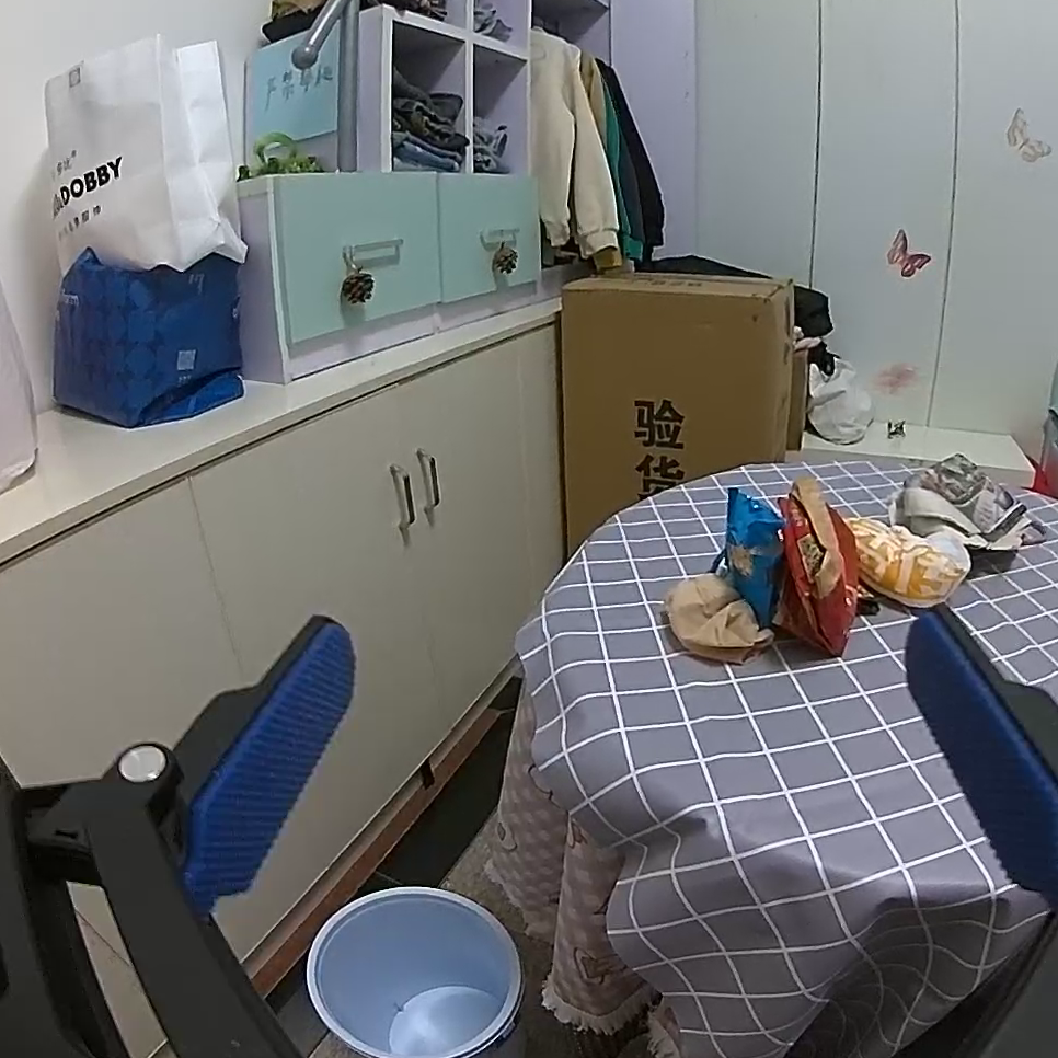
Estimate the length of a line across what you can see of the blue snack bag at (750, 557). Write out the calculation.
Physical size ≈ 7.8 cm
Edges: (745, 604), (759, 494)
Apparent size = sqrt((759 - 745)^2 + (604 - 494)^2) = 111 px
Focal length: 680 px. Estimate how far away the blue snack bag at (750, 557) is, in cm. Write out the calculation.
Distance from the camera = focal length * physical size / apparent size = 680 * 7.8 / 111 = 47.8 cm
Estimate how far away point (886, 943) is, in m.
0.254
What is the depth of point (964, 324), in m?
1.749
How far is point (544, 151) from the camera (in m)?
1.424
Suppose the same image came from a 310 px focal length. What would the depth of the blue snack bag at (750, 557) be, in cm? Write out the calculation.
Distance from the camera = focal length * physical size / apparent size = 310 * 7.8 / 111 = 21.8 cm
